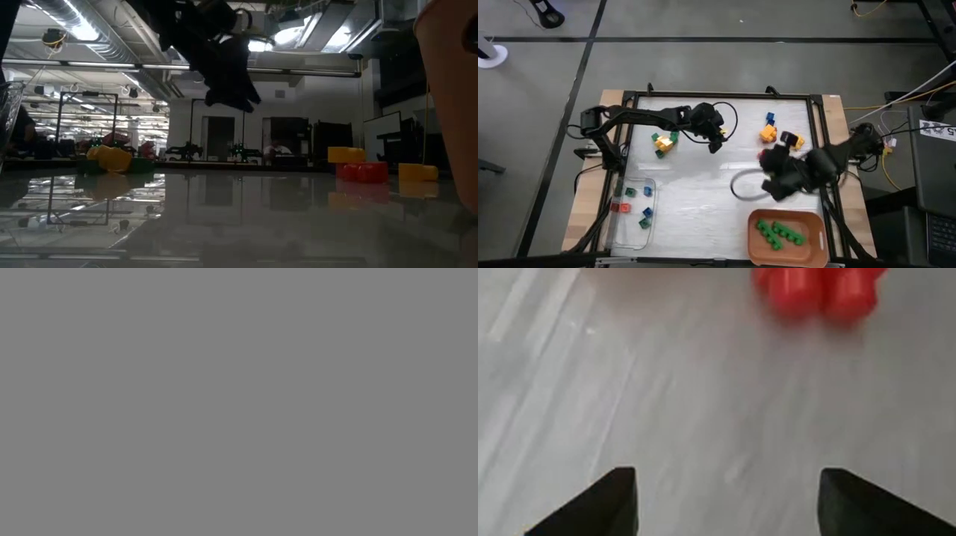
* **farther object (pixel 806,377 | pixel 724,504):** pixel 806,377
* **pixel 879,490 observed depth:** 3.7 in
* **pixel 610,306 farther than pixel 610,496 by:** 7.3 in
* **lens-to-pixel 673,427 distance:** 10.1 in
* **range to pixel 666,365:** 10.6 in
